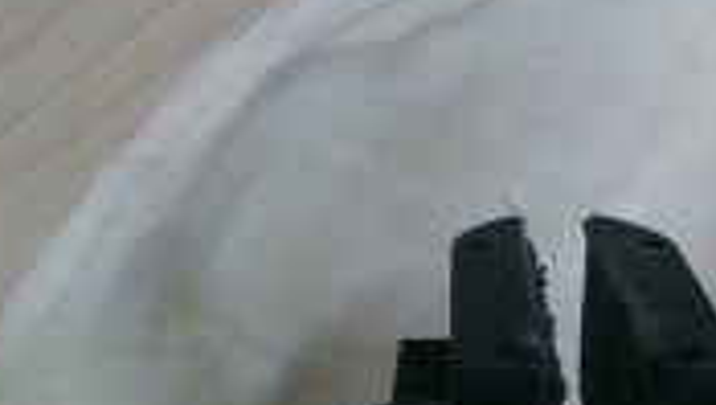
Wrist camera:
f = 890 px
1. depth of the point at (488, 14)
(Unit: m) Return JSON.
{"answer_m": 0.157}
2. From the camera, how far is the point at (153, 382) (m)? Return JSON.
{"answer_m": 0.161}
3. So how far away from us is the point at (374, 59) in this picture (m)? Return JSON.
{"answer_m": 0.163}
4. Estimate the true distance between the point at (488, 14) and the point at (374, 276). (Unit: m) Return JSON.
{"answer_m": 0.055}
